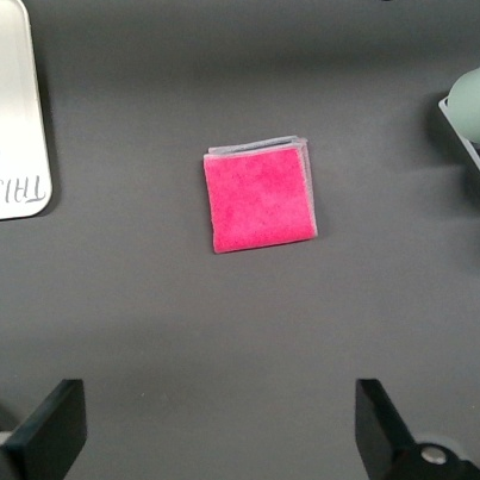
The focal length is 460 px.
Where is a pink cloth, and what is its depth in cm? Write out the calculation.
Location: (260, 198)
Endpoints: (208, 201), (312, 186)
Size in the image = √((312 − 208)² + (201 − 186)²) = 105 px
Physical size ≈ 12.1 cm
Distance = focal length × physical size ÷ size in the image = 460 × 12.1 ÷ 105 = 53.0 cm
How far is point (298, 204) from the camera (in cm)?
53.1
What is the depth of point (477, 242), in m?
0.55
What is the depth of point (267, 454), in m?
0.57
